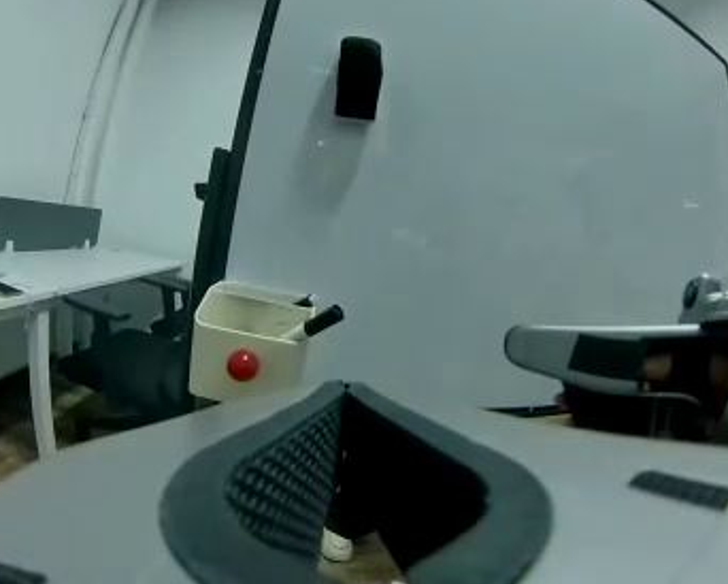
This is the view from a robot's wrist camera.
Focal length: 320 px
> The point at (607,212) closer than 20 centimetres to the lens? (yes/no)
No
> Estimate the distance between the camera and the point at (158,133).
168.4 centimetres, roughly.
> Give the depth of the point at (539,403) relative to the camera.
It's 50.4 centimetres away.
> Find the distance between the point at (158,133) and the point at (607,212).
Close to 231.9 centimetres.
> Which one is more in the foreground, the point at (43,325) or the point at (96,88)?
The point at (43,325) is nearer the lens.
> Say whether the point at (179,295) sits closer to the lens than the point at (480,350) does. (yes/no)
No
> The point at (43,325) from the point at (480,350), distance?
Looks like 126.4 centimetres.
